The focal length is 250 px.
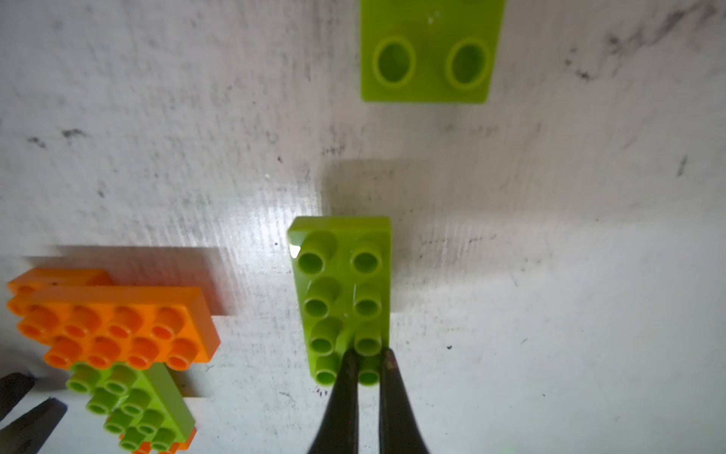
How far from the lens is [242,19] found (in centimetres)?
7.4

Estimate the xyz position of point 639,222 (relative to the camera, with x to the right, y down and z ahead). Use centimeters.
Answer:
(11.8, 0.0, 10.9)

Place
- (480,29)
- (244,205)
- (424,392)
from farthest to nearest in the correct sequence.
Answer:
(424,392)
(244,205)
(480,29)

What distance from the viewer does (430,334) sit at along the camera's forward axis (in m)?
0.134

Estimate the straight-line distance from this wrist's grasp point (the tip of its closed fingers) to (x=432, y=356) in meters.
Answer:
0.062

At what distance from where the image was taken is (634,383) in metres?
0.158

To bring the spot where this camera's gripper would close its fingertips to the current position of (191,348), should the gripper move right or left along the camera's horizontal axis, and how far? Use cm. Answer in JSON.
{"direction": "left", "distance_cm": 7.2}

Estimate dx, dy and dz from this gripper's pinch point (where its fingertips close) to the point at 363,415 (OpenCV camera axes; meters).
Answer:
(-0.002, 0.064, 0.068)

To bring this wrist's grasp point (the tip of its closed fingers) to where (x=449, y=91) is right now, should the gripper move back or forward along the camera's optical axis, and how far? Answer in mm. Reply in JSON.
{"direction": "back", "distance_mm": 34}

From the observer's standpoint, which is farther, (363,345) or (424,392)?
(424,392)

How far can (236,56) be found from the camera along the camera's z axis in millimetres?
78

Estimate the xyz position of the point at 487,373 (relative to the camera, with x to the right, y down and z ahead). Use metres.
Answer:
(0.072, 0.082, 0.149)

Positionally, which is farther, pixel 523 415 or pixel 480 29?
pixel 523 415

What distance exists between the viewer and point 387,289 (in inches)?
3.30

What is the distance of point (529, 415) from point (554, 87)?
18.8 cm

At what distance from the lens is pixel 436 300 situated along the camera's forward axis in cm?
12.5

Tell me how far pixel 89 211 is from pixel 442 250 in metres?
0.144

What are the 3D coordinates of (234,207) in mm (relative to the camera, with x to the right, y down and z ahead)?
(-52, -6, 100)

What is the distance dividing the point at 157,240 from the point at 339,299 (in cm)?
8.3

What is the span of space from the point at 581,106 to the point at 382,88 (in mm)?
77

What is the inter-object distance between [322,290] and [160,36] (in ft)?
0.285

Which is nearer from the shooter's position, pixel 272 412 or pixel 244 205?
pixel 244 205

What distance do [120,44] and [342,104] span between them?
6.8 cm

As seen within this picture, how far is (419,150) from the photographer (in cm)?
9.3

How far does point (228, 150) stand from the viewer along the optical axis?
3.57 inches

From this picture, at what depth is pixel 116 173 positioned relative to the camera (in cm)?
9.3

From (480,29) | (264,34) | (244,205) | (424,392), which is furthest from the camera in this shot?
(424,392)
